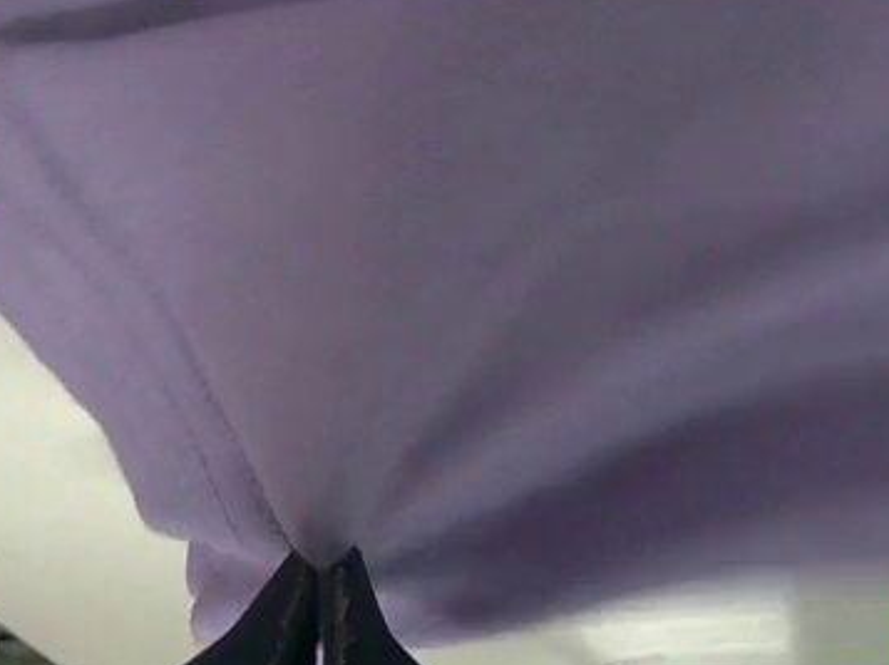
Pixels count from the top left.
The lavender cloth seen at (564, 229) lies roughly 6.0 cm from the fingertips.
